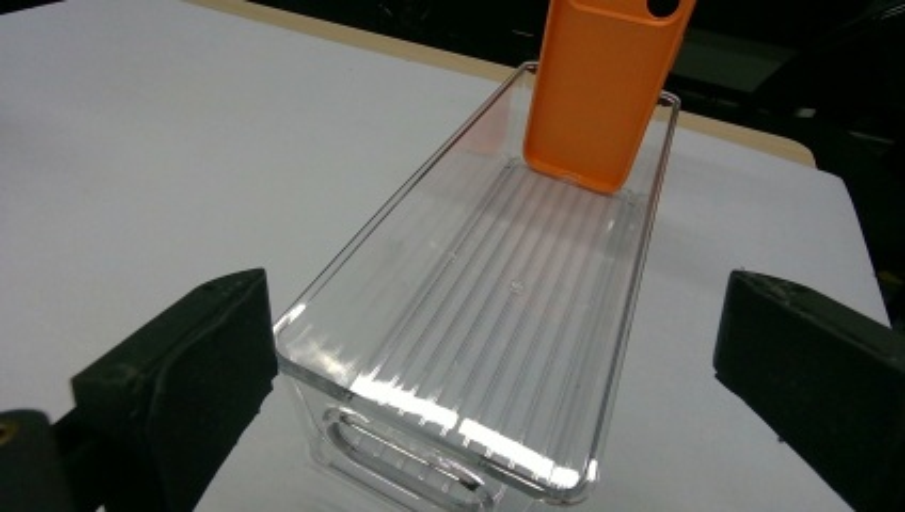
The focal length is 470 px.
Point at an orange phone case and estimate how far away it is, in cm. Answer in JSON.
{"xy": [611, 43], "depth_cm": 27.0}
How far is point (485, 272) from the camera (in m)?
0.26
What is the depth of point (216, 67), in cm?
43.4
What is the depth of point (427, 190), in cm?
21.4
